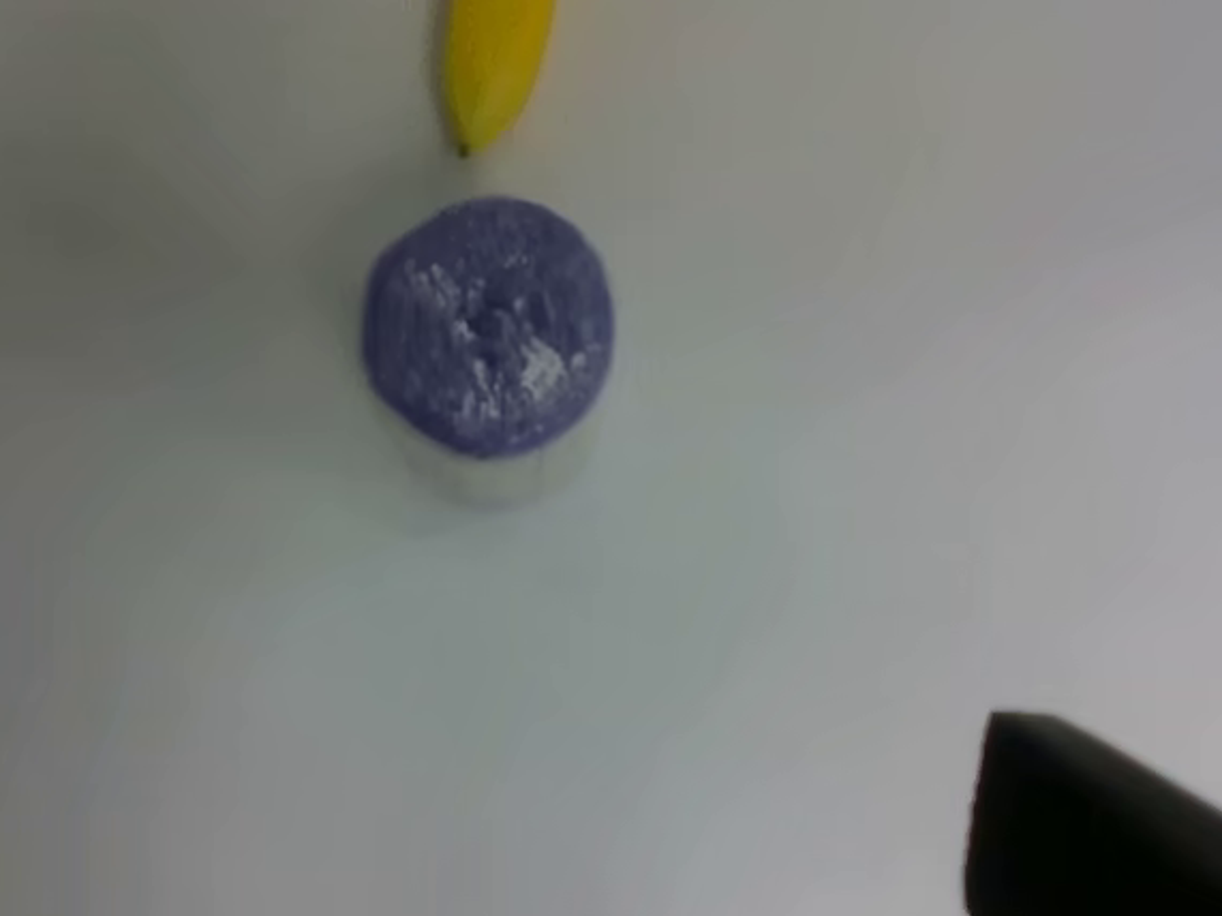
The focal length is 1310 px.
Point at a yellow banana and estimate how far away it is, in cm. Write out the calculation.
Position in the image: (499, 31)
Edge pixels: (446, 73), (538, 73)
Span in the image = 538 - 446 = 92 px
Actual span ≈ 2.9 cm
Depth = focal length · actual span / span in the image = 1310 · 2.9 / 92 = 41.3 cm
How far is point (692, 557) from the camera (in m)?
0.42
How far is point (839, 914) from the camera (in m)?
0.41
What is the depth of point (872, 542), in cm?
42.3
